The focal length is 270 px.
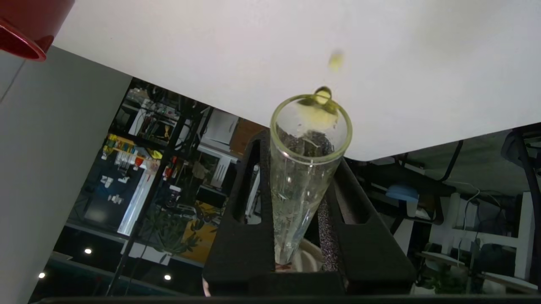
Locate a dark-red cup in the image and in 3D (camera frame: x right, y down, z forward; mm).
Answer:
(23, 25), at (-146, -74, 162)

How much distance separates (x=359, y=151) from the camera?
1.399 ft

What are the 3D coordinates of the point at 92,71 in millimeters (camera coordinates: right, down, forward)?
(-425, -192, 656)

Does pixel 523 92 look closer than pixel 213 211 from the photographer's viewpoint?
Yes

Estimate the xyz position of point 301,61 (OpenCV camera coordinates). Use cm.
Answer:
(3.1, -8.1, 24.9)

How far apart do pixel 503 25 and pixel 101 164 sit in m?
4.393

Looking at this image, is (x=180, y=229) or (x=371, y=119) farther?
(x=180, y=229)

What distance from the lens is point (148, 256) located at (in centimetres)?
350.5

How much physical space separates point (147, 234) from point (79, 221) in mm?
1200

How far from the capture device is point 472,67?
0.600 ft

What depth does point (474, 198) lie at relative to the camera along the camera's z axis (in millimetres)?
2639

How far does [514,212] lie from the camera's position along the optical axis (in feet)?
7.898

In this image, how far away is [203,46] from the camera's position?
11.36 inches

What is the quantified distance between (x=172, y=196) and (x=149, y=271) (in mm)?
1498

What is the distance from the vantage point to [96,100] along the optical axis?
0.720 m

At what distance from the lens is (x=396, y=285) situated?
66 mm

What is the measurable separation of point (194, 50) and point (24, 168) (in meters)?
0.486
